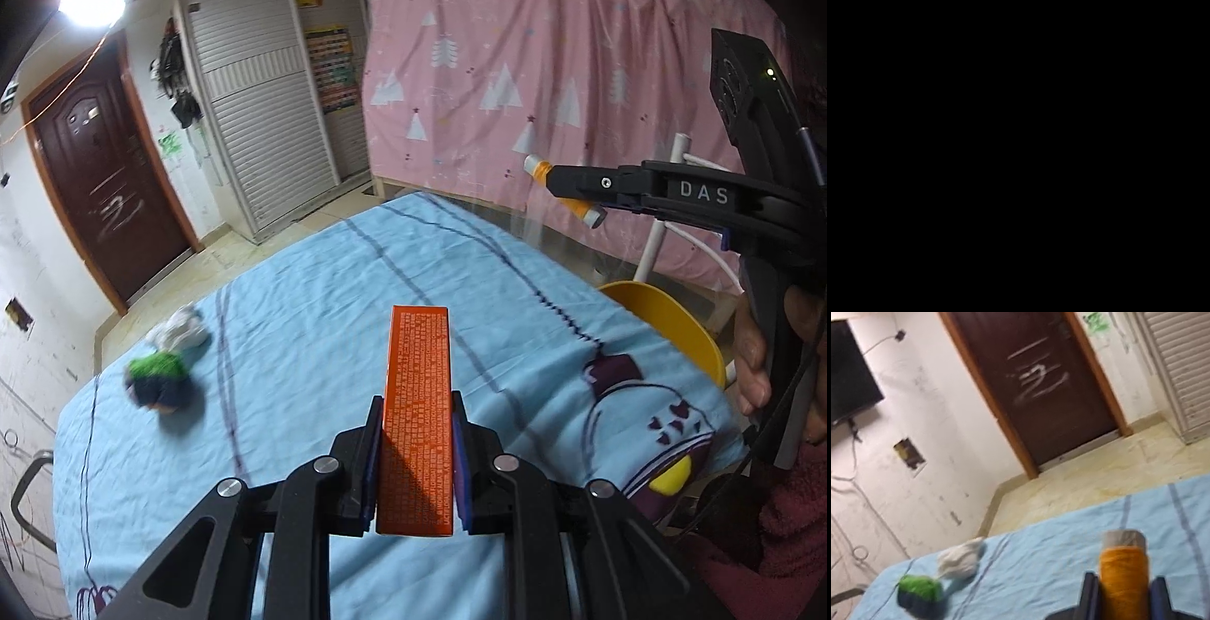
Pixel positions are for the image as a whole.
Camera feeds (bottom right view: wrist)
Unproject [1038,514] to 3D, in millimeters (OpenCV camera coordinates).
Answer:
(115, 314, 2272)

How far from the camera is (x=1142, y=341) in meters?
1.826

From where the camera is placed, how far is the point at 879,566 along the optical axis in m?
1.442

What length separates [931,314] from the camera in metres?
2.529

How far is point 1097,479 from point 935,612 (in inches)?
77.84

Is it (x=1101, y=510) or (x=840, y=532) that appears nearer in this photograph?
(x=1101, y=510)

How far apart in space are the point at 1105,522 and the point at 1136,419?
2.458 meters

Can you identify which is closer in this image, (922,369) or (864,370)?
(864,370)

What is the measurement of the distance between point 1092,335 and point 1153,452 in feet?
3.194

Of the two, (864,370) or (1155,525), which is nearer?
(1155,525)

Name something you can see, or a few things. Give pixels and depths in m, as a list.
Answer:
- green-and-dark crumpled ball [920,595]: 0.354 m

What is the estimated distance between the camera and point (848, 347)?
1708mm

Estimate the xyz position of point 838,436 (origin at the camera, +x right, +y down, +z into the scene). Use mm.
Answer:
(-899, -162, 1540)

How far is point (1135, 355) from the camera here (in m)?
2.384

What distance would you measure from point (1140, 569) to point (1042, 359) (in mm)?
2661

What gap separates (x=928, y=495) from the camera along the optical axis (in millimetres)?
2052

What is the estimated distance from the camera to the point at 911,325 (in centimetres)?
256.6

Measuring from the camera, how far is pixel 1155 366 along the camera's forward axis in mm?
1851
